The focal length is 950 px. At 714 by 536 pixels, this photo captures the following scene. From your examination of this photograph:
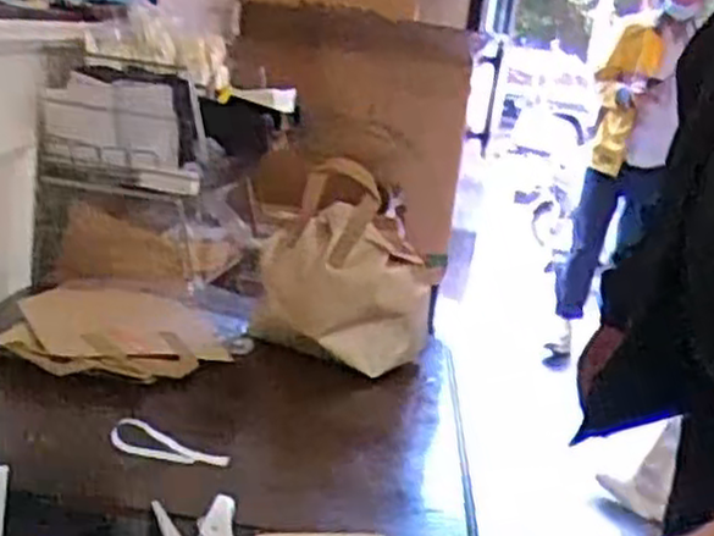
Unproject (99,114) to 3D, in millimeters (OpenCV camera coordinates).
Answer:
(-398, -237, 1460)

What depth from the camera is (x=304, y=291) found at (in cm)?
125.0

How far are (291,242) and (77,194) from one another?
381 mm

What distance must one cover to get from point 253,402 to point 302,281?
171 millimetres

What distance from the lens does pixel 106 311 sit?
1.31 m

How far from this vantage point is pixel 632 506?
9.069 ft

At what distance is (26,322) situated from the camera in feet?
4.14

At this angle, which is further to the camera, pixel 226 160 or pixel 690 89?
pixel 226 160

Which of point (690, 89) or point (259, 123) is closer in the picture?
point (690, 89)

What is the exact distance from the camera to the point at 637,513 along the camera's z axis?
109.73 inches

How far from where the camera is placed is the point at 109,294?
1.36 meters

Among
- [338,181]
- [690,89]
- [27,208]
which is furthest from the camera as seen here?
[27,208]

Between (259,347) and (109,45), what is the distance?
2.046ft

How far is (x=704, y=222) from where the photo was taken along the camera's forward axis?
118.9 centimetres

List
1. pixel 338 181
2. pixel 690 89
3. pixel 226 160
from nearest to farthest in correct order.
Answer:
1. pixel 690 89
2. pixel 338 181
3. pixel 226 160

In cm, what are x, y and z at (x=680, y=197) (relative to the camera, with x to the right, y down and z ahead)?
(40.7, -8.9, 119.5)

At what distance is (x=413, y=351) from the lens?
4.423 feet

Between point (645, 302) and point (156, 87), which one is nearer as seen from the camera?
point (645, 302)

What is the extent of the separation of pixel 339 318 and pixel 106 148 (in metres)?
0.50

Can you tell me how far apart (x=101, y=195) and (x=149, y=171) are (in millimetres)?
84

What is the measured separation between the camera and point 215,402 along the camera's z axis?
1186 mm

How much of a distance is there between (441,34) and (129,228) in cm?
138.1

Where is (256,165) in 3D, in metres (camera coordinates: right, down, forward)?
(-0.187, -0.191, 1.767)
